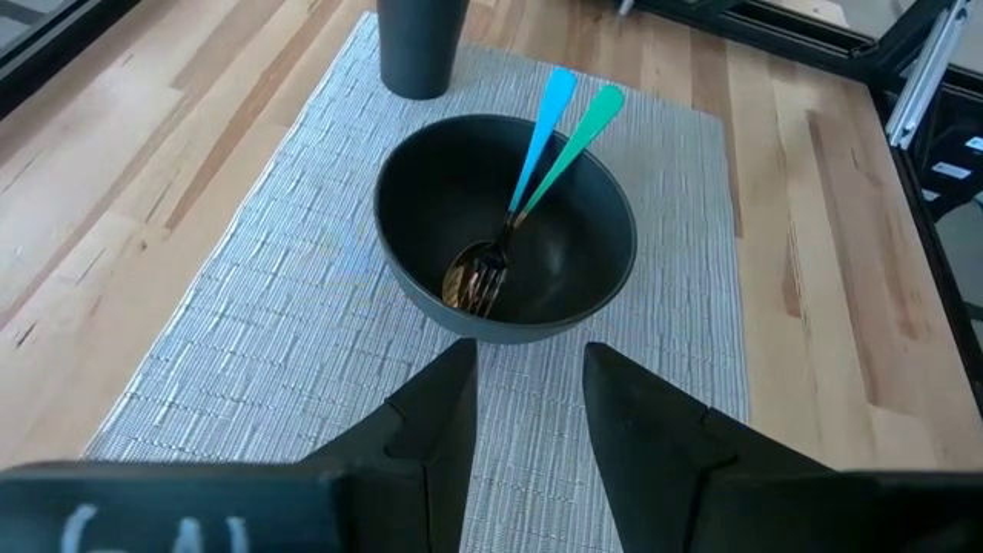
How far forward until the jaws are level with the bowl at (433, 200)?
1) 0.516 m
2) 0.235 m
2
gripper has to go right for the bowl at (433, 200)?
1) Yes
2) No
2
